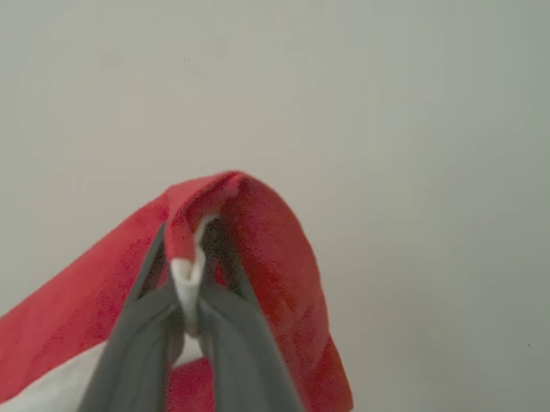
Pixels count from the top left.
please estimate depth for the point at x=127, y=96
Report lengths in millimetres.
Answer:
324 millimetres
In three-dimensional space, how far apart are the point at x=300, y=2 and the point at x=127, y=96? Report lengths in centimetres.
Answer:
13.9 centimetres
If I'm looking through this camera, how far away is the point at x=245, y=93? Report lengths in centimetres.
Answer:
26.2 centimetres
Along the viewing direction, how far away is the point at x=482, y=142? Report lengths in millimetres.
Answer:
242 millimetres
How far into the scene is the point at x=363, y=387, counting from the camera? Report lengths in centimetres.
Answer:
30.7 centimetres
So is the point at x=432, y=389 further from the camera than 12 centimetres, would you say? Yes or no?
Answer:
yes
